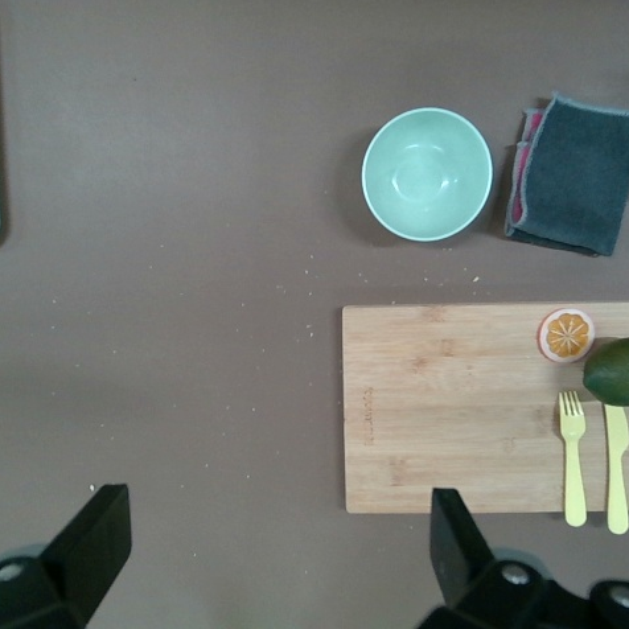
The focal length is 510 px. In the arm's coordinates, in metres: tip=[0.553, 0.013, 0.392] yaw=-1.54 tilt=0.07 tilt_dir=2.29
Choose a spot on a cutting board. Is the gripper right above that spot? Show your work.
Cutting board: pixel (461, 403)
Spot straight below the gripper: (324, 311)
Error right in the picture ≈ 0.147 m
Error up in the picture ≈ -0.101 m
Picture right, in the arm's axes = (cos(yaw), sin(yaw)) = (cos(-1.54), sin(-1.54)) = (0.031, -1.000)
Picture up, in the arm's axes = (-sin(yaw), cos(yaw)) = (1.000, 0.031)
Move = error right × picture right + error up × picture up = 0.147 × (0.031, -1.000) + (-0.101) × (1.000, 0.031) = (-0.096, -0.150) m
New position = tip + move = (0.553, 0.013) + (-0.096, -0.150) = (0.457, -0.137) m
Distance to move = √((-0.096)² + (-0.150)²) = 0.178 m
Lined up (within 0.02 m)? 0.178 ≥ 0.02, so no
